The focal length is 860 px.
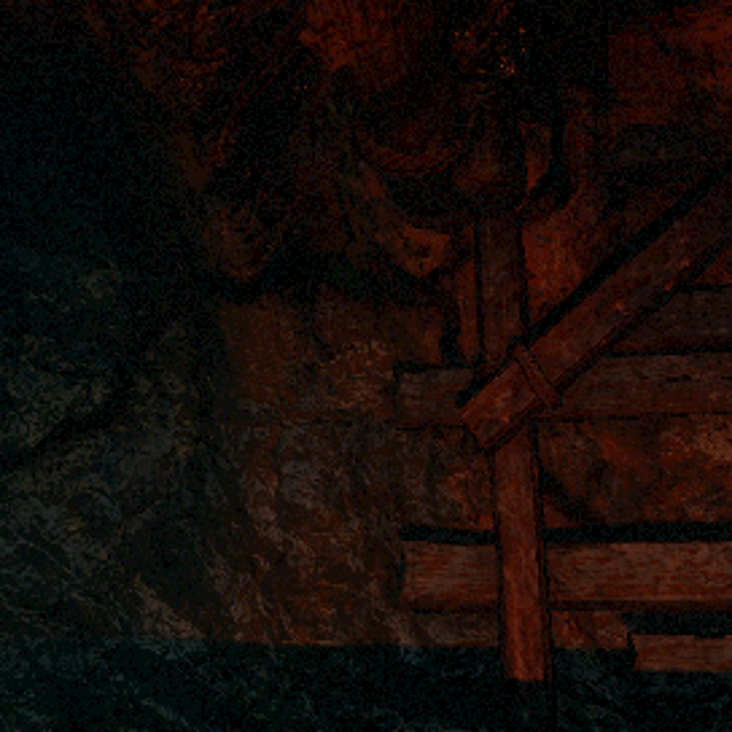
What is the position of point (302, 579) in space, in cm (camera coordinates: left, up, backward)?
(28, -92, -398)

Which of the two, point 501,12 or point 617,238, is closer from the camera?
point 501,12

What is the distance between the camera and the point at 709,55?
3221 mm

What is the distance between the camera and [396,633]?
12.8 feet

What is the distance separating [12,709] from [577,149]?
3689 millimetres

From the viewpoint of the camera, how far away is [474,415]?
3.23 metres

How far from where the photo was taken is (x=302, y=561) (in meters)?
3.98

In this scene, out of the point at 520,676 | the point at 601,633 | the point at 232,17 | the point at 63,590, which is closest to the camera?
the point at 520,676

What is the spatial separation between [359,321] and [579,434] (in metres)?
1.13

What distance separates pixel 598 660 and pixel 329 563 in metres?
1.18

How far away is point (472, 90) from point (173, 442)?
2.31 meters

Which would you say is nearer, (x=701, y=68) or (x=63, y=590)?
(x=701, y=68)

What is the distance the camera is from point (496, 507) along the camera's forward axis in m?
3.30

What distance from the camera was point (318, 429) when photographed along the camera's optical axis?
407 cm

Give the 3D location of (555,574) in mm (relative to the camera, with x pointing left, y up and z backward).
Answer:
(-706, -753, -3337)

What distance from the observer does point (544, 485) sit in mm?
3692

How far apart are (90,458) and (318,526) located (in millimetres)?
1329

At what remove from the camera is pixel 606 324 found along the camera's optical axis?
126 inches

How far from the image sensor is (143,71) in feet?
11.7

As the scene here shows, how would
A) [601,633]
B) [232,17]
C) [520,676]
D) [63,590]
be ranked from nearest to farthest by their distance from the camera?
1. [520,676]
2. [232,17]
3. [601,633]
4. [63,590]

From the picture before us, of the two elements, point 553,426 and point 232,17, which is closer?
point 232,17

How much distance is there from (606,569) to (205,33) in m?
2.60

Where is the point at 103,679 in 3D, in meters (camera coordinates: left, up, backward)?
(1.24, -1.45, -4.32)
